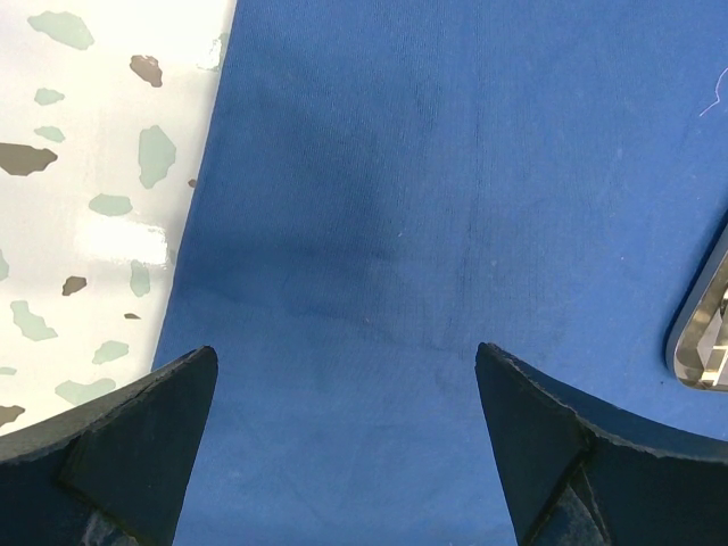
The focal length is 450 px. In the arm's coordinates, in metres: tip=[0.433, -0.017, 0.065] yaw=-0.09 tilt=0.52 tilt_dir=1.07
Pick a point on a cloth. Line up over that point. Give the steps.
Cloth: pixel (436, 179)
Spot straight below the gripper: (326, 296)
Gap right in the image: about 0.046 m
Gap up in the image: about 0.048 m
Image right, in the arm's axes = (cos(yaw), sin(yaw)) = (cos(-0.09), sin(-0.09)) = (0.996, -0.090)
Image up, in the arm's axes = (-sin(yaw), cos(yaw)) = (0.090, 0.996)
Move = gap right * image right + gap up * image up = 0.046 * (0.996, -0.090) + 0.048 * (0.090, 0.996) = (0.050, 0.044) m
New position = tip + move = (0.433, -0.017) + (0.050, 0.044) = (0.483, 0.027) m
Length of the move = sqrt(0.050^2 + 0.044^2) = 0.067 m
Lined up before the move (within 0.02 m)? 0.067 >= 0.02, so no
